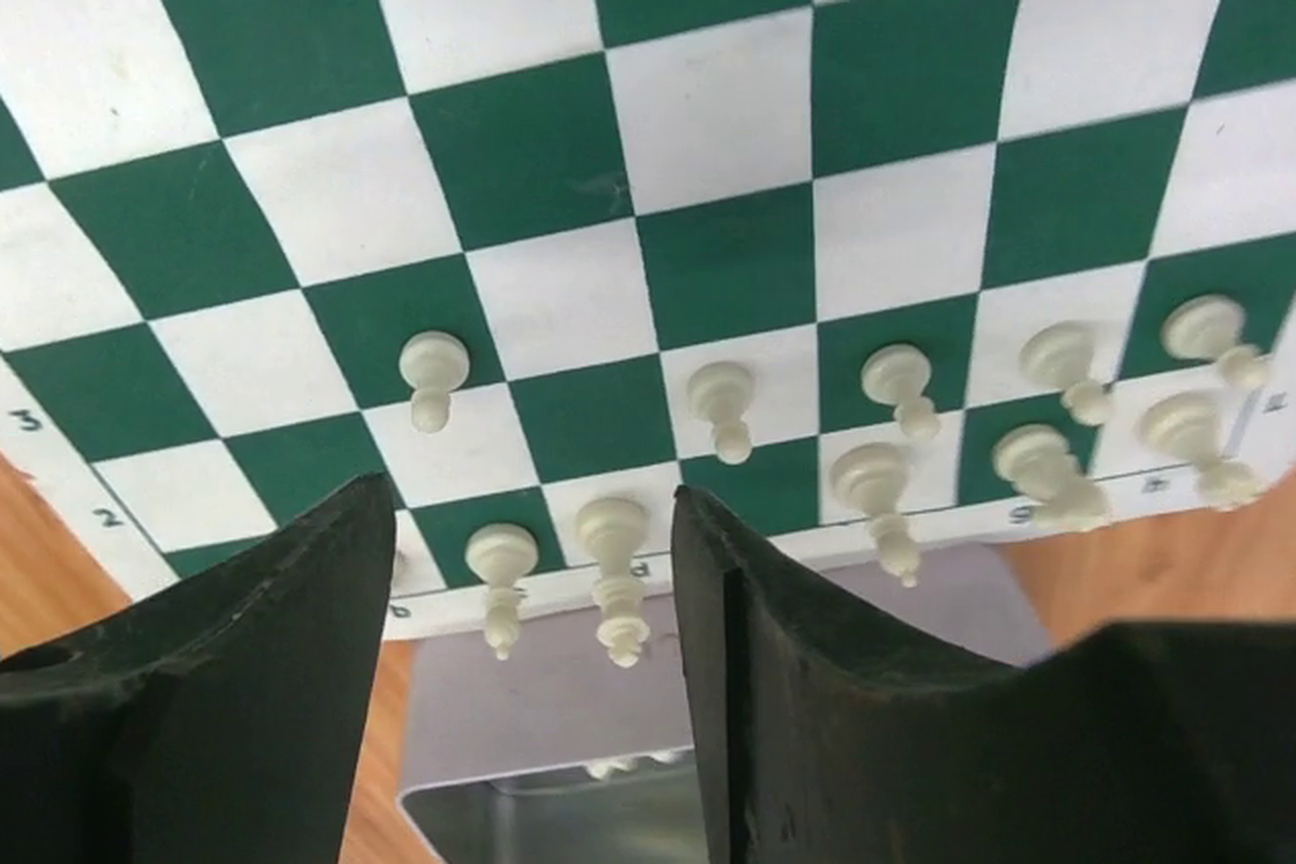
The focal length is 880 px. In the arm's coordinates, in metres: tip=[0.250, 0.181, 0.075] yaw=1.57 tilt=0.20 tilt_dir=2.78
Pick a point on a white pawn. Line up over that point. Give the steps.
White pawn: pixel (430, 359)
Spot straight below the gripper: (520, 301)
Gap right in the image ≈ -0.021 m
Gap up in the image ≈ -0.013 m
Image right, in the arm's axes = (cos(yaw), sin(yaw)) = (cos(1.57), sin(1.57)) = (0.001, 1.000)
Image up, in the arm's axes = (-sin(yaw), cos(yaw)) = (-1.000, 0.001)
Move = gap right * image right + gap up * image up = -0.021 * (0.001, 1.000) + (-0.013) * (-1.000, 0.001) = (0.013, -0.021) m
Goal = tip + move = (0.250, 0.181) + (0.013, -0.021) = (0.263, 0.160) m
Length of the move = sqrt(0.013^2 + (-0.021)^2) = 0.025 m
Lined up already (within 0.02 m)? 0.025 >= 0.02, so no
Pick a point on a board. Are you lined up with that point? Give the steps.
Board: pixel (192, 149)
Spot straight below the gripper: (520, 301)
Gap right in the image ≈ -0.061 m
Gap up in the image ≈ 0.039 m
Image right, in the arm's axes = (cos(yaw), sin(yaw)) = (cos(1.57), sin(1.57)) = (0.001, 1.000)
Image up, in the arm's axes = (-sin(yaw), cos(yaw)) = (-1.000, 0.001)
Move = gap right * image right + gap up * image up = -0.061 * (0.001, 1.000) + 0.039 * (-1.000, 0.001) = (-0.039, -0.061) m
Goal = tip + move = (0.250, 0.181) + (-0.039, -0.061) = (0.211, 0.120) m
Length of the move = sqrt((-0.039)^2 + (-0.061)^2) = 0.072 m
Lined up (within 0.02 m)? 0.072 >= 0.02, so no
